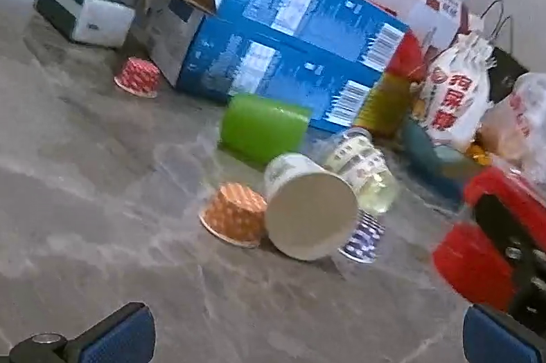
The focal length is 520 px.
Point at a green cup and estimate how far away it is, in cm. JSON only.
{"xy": [263, 126], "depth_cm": 50.2}
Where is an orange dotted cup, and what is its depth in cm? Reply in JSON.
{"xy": [232, 216], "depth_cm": 36.1}
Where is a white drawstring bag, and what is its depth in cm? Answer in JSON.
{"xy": [457, 99], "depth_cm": 73.6}
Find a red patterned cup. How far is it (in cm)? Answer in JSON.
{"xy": [136, 78], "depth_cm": 53.7}
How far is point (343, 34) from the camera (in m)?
0.70
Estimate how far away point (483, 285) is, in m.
0.25
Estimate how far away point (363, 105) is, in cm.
84.7
